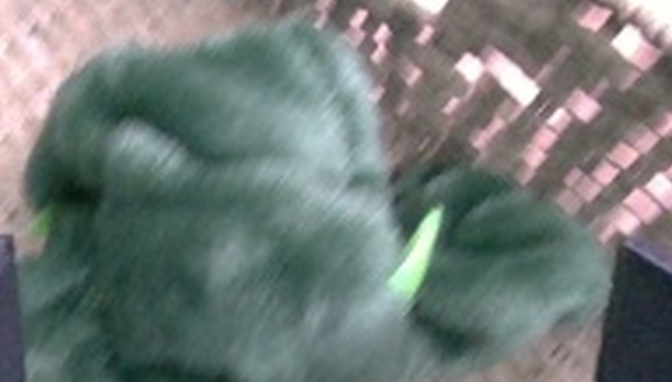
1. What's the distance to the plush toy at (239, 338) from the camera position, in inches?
roughly 6.3in
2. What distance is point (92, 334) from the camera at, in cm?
roughly 17.0cm
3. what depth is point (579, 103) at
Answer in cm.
roughly 18.7cm
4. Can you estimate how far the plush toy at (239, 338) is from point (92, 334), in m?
roughly 0.038m
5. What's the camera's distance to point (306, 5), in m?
roughly 0.247m
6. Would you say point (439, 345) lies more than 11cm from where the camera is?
yes
